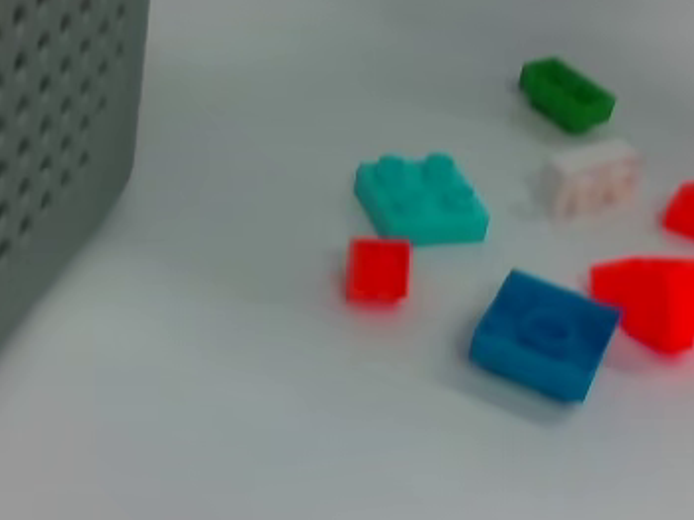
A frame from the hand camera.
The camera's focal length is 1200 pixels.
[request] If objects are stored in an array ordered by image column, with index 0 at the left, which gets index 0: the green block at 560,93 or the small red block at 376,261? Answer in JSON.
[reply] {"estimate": "the small red block"}
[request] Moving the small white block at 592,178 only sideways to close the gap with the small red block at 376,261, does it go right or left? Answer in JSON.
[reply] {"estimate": "left"}
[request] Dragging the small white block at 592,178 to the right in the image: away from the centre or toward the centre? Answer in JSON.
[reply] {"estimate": "away from the centre"}
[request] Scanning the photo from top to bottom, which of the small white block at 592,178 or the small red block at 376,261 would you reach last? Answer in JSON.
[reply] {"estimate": "the small red block"}
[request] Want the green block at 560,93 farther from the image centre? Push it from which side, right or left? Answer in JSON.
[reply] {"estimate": "left"}
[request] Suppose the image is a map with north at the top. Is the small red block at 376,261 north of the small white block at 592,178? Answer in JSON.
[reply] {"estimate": "no"}
